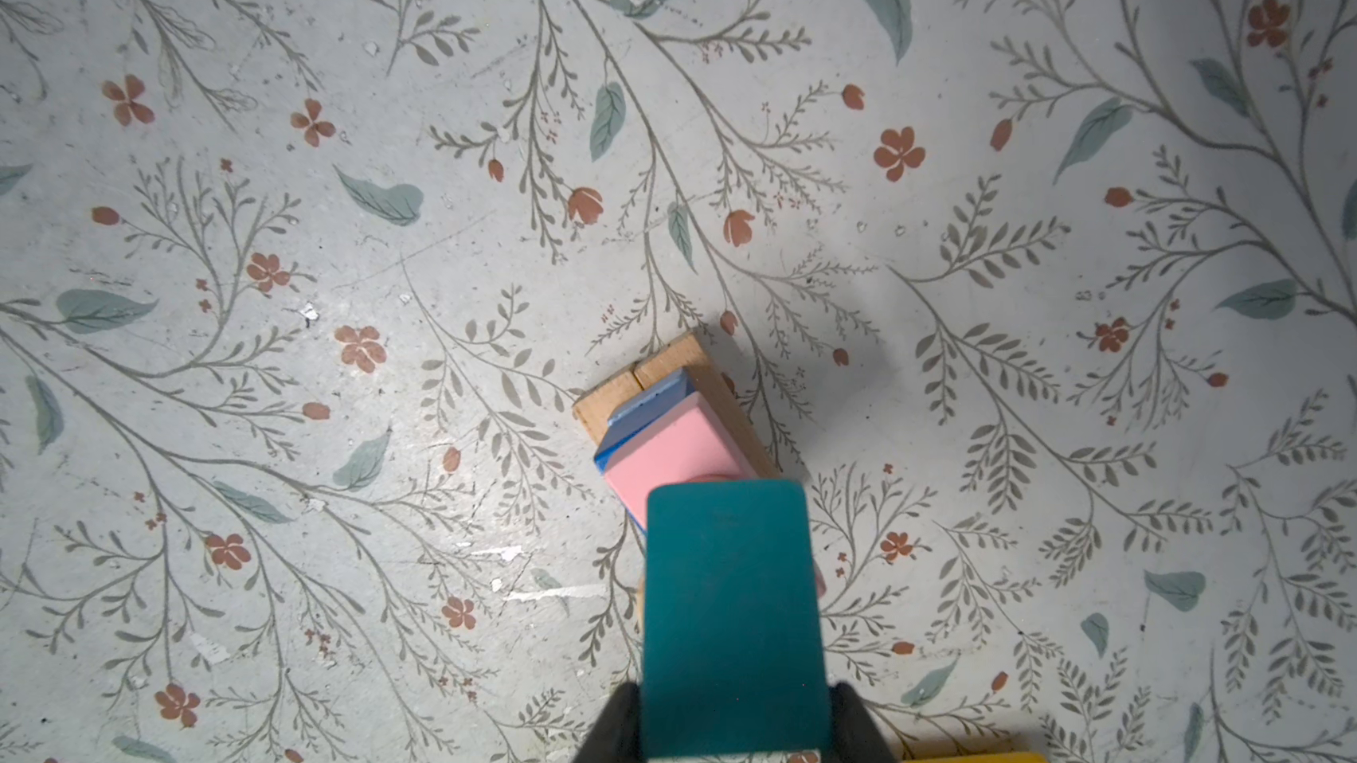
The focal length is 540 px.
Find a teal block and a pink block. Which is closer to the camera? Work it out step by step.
Teal block: at (735, 674), depth ≈ 8.4 cm
Pink block: at (682, 449), depth ≈ 13.0 cm
Comparison: 8.4 < 13.0
Closer to the camera: teal block
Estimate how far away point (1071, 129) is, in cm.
18.8
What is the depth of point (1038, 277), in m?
0.200
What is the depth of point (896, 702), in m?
0.244
